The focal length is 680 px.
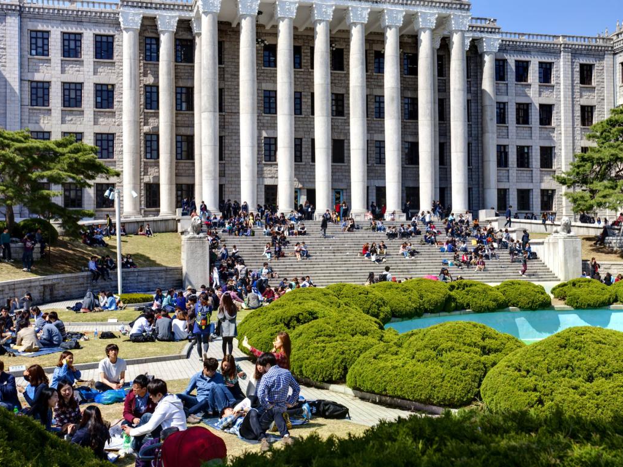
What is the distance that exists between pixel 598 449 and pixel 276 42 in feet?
174

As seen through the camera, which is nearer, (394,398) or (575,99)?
(394,398)

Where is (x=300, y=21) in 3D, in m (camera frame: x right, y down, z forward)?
(-0.88, -17.09, 55.03)

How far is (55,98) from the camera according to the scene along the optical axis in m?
52.2

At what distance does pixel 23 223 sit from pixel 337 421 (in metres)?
28.6

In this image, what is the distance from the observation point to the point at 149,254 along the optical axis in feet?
133

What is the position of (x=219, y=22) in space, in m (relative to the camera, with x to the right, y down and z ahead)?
(-7.28, -16.76, 54.28)

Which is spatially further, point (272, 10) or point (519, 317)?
point (272, 10)

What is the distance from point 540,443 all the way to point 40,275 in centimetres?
3000

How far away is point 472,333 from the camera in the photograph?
48.0ft

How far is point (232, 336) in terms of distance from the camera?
17345 millimetres

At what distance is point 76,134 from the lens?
172 feet

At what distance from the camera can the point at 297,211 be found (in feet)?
168

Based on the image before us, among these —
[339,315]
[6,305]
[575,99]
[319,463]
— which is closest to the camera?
[319,463]

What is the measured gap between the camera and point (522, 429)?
7651 mm

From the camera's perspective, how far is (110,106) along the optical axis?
53.4 meters

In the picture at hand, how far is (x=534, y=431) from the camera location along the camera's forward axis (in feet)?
25.1

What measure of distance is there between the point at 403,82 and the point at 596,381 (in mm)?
50113

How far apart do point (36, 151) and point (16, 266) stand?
6.50 metres

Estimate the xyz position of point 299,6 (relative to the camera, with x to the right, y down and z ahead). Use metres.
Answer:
(-0.88, -17.32, 52.19)

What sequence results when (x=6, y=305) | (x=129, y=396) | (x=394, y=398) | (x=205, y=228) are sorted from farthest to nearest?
(x=205, y=228) > (x=6, y=305) > (x=394, y=398) > (x=129, y=396)

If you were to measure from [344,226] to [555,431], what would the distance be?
39050 millimetres

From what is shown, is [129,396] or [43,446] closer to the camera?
[43,446]
